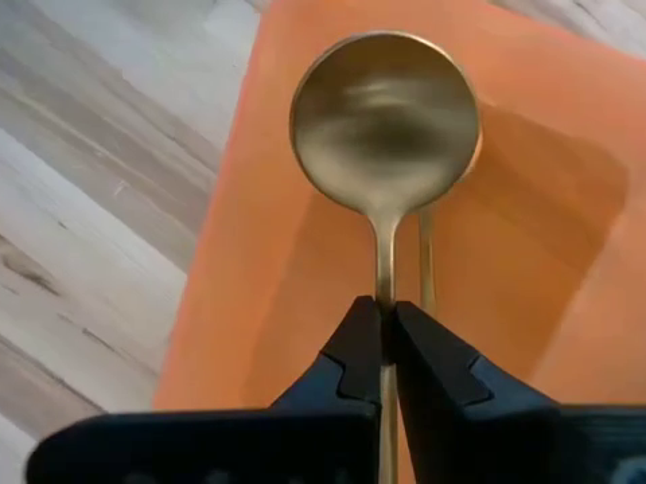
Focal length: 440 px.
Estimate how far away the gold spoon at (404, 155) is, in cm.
9.0
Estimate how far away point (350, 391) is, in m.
0.061
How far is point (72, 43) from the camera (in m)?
0.175
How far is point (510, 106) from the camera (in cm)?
15.3
